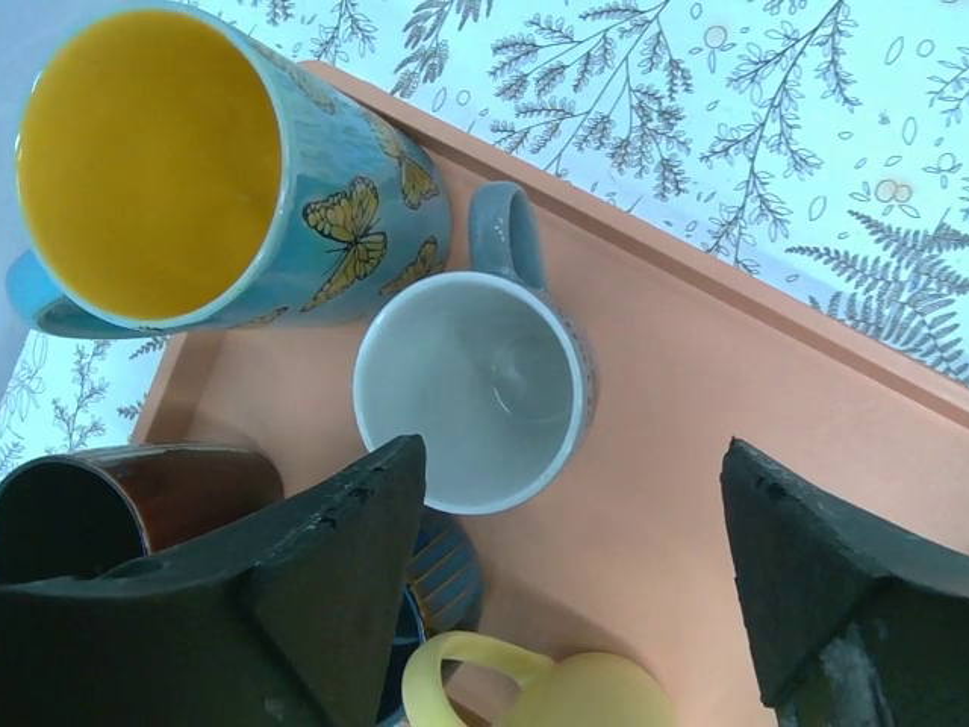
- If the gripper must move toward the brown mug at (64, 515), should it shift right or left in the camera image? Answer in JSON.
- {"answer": "left"}
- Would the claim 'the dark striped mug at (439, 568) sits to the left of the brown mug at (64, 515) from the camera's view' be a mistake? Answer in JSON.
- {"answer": "yes"}
